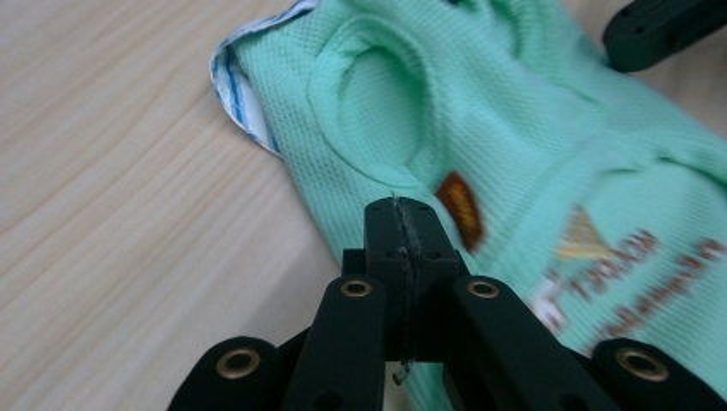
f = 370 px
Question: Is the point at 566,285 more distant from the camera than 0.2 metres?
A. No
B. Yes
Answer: A. No

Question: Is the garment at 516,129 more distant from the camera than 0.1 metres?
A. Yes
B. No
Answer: A. Yes

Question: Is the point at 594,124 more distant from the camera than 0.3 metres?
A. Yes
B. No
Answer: B. No

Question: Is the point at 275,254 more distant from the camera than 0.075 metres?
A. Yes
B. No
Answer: A. Yes

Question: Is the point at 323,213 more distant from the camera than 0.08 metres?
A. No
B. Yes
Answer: B. Yes

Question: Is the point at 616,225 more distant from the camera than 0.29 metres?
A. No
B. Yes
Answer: A. No

